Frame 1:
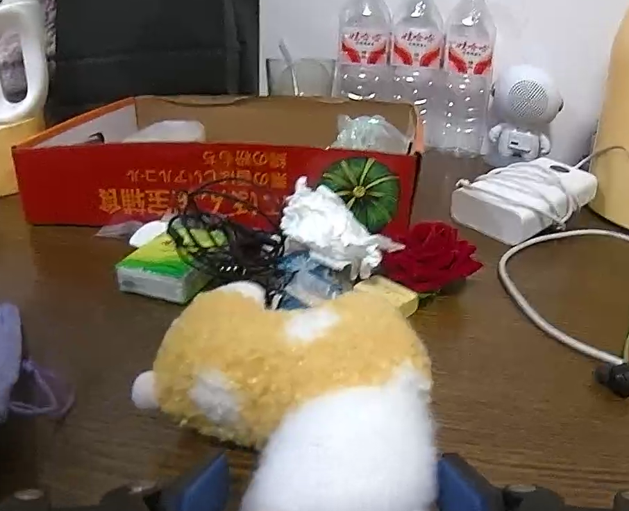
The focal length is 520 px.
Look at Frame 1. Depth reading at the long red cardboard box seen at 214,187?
Roughly 0.363 m from the viewpoint.
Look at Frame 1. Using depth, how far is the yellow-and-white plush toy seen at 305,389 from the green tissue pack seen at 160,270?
0.175 m or so.
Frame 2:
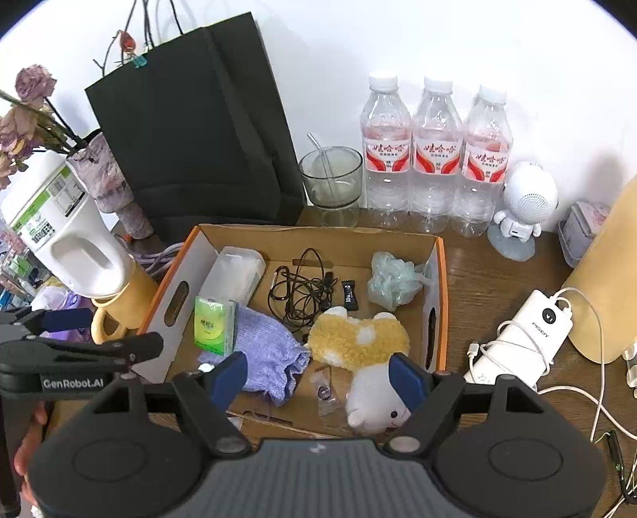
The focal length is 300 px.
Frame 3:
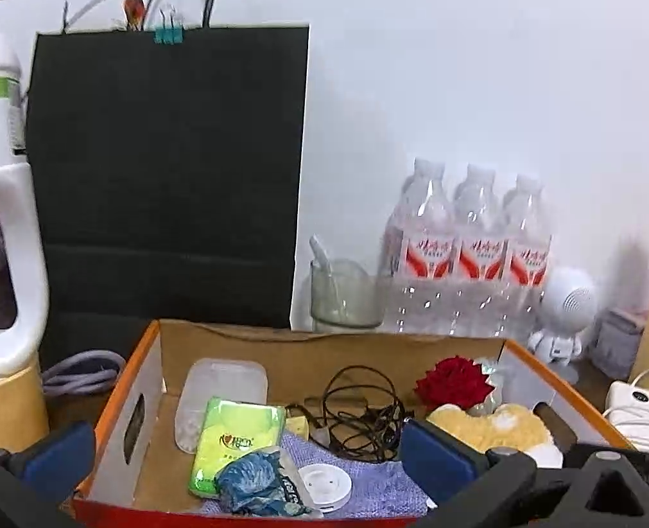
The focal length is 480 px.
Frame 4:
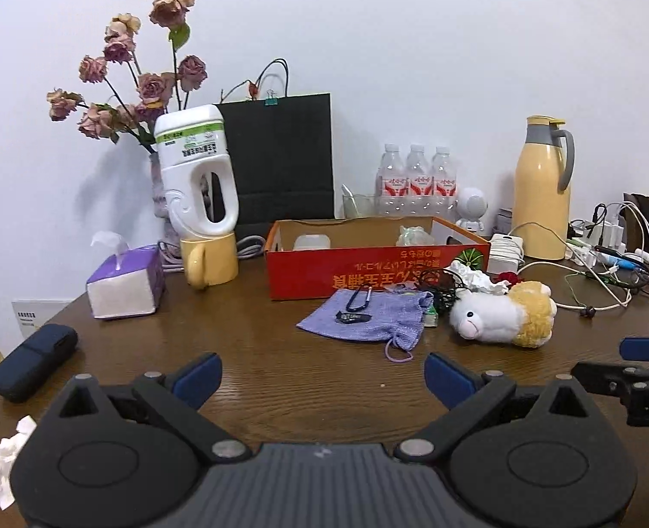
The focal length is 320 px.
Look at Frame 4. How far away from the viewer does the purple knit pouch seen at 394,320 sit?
I'd estimate 0.331 m.
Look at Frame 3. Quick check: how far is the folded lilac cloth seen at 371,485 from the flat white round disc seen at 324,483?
0.031 m or so.
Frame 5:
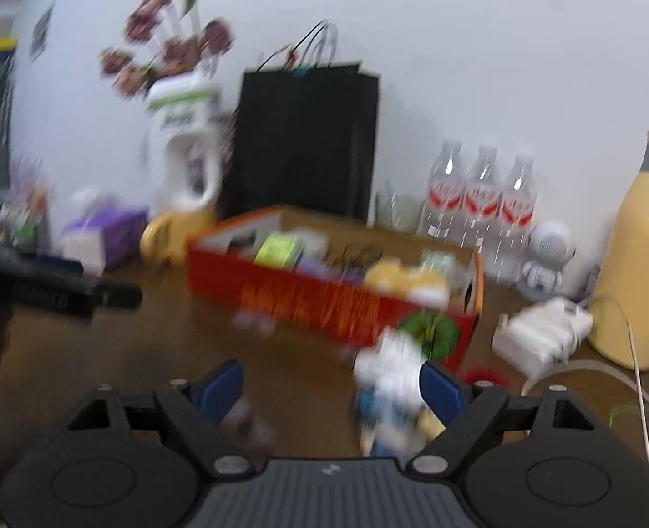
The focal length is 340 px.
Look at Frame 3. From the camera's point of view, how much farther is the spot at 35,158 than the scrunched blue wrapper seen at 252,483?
Close to 0.124 m.
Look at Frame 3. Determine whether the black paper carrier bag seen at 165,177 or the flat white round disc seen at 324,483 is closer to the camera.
The flat white round disc is in front.
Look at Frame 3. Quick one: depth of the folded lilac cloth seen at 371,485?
0.285 m or so.
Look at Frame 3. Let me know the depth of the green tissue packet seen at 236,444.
The green tissue packet seen at 236,444 sits about 0.275 m away.
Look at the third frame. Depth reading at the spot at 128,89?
It's roughly 0.369 m from the lens.
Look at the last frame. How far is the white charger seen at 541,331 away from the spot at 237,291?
0.341 m or so.
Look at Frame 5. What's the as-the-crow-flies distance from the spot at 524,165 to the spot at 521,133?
Around 0.067 m, point to point.
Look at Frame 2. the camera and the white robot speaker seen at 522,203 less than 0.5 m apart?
yes
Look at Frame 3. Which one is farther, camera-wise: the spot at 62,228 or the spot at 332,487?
The spot at 62,228 is further.
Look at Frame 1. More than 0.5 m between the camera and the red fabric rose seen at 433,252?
no
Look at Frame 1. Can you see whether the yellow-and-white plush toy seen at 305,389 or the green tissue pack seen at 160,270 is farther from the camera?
The green tissue pack is the farther one.
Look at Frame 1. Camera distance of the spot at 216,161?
About 0.353 m.
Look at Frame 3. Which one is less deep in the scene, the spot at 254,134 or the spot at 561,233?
Should be the spot at 254,134.
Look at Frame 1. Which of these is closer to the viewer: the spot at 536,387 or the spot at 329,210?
The spot at 536,387 is the nearer one.
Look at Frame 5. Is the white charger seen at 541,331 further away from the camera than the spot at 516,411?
yes
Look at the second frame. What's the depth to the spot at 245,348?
It's about 0.341 m away.
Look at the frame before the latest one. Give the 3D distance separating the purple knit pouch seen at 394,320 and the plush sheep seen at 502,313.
About 0.117 m.
